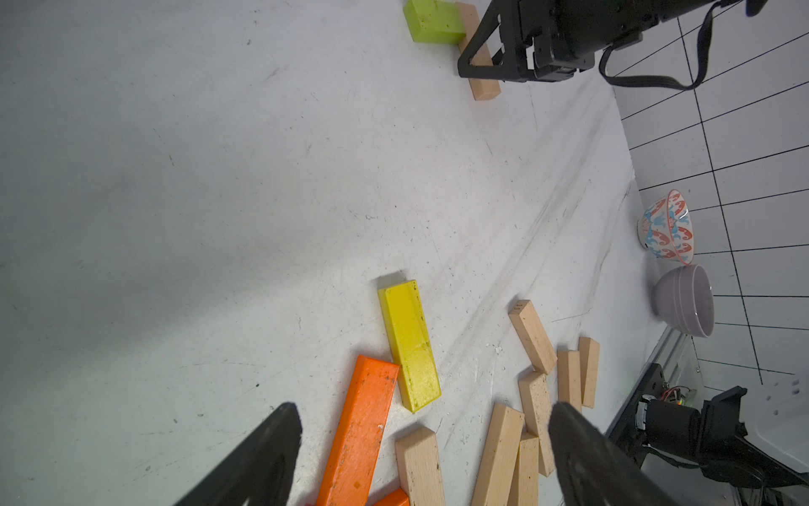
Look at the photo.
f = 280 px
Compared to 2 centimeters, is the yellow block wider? yes
